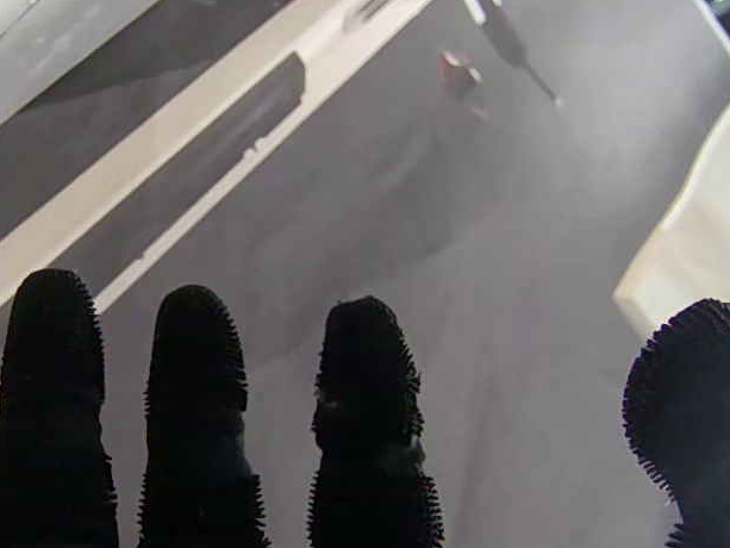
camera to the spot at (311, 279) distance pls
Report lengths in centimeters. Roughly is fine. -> 66 cm
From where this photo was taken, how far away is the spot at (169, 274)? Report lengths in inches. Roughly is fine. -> 22 in
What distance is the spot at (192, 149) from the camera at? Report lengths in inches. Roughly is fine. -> 24 in
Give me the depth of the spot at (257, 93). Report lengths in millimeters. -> 668 mm
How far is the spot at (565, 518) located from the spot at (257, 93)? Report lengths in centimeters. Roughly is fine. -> 56 cm
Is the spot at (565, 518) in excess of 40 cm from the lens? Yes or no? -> yes
